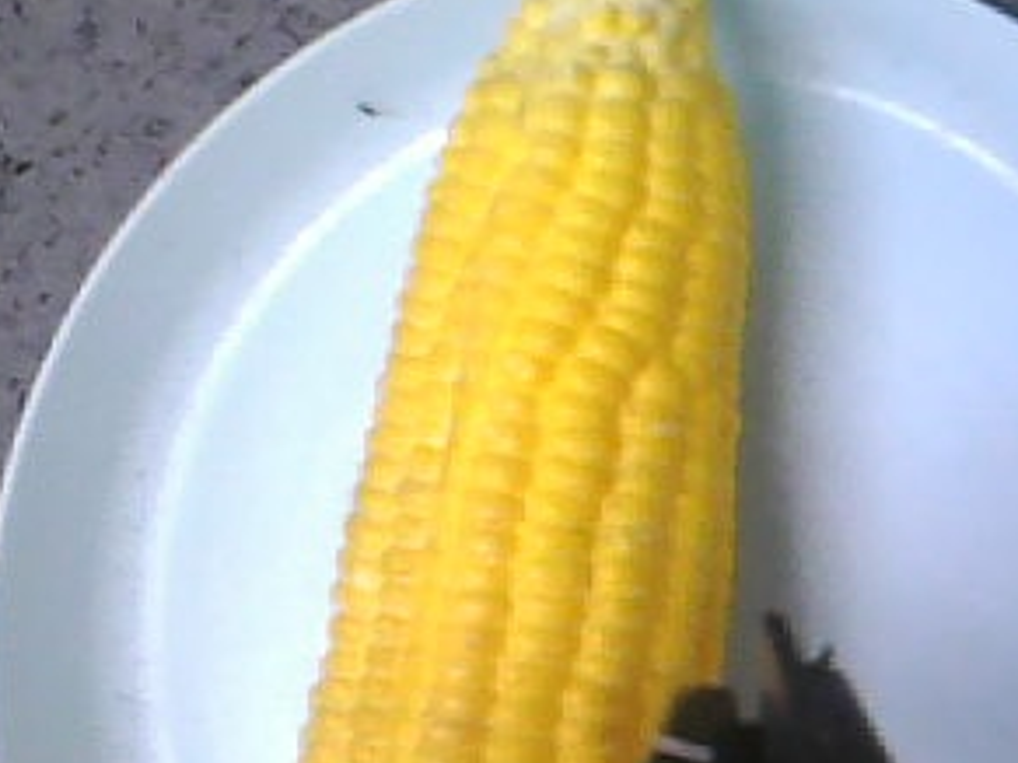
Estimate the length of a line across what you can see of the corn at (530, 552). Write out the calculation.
Physical size: about 4.6 cm
Edges: (353, 516), (730, 593)
Size in pixels = sqrt((730 - 353)^2 + (593 - 516)^2) = 385 px
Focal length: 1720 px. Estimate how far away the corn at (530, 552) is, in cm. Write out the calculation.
Depth = focal length * physical size / size in pixels = 1720 * 4.6 / 385 = 20.6 cm
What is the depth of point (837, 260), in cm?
23.8
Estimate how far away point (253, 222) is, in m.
0.250
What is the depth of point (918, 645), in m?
0.229
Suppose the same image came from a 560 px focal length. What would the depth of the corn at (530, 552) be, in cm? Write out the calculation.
Depth = focal length * physical size / size in pixels = 560 * 4.6 / 385 = 6.7 cm
